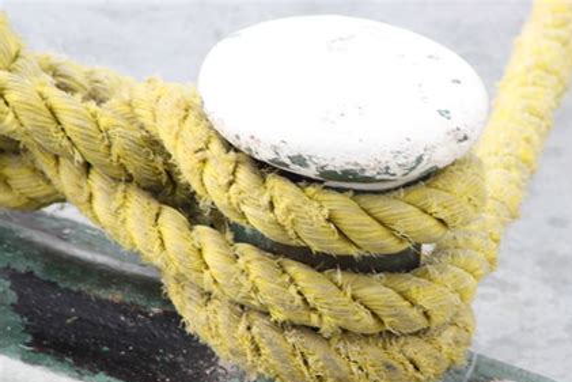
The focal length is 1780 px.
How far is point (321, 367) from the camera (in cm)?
98.1
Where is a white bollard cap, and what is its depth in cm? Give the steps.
Location: (343, 99)
Opposite edges: (199, 80), (484, 118)
Span in the image = sqrt((484 - 199)^2 + (118 - 80)^2) = 288 px
Real span: about 15.0 cm
Depth = focal length * real span / span in the image = 1780 * 15.0 / 288 = 92.7 cm
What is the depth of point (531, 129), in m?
1.260
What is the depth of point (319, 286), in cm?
95.7
